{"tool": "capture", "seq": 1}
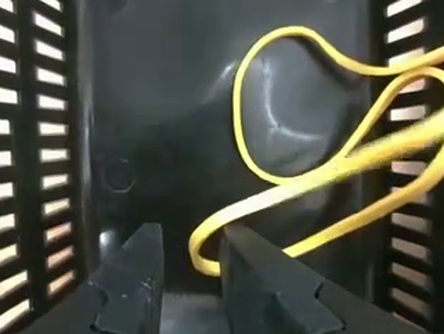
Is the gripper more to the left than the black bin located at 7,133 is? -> no
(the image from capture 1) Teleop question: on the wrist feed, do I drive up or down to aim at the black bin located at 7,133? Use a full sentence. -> For pointing at the black bin located at 7,133, the required shift in the wrist image is up.
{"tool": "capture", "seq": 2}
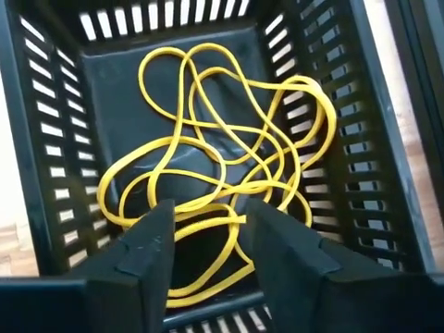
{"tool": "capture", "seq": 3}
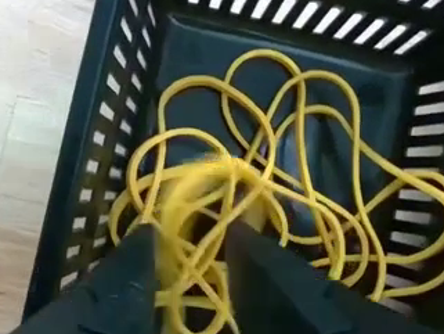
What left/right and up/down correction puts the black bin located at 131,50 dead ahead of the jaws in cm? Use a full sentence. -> Lining the jaws up with the black bin located at 131,50 requires a translation of 1.7 cm left and 4.4 cm up.
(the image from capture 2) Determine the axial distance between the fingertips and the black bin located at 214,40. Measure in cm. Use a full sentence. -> The gripper's remaining advance to be level with the black bin located at 214,40 is 6.0 cm.
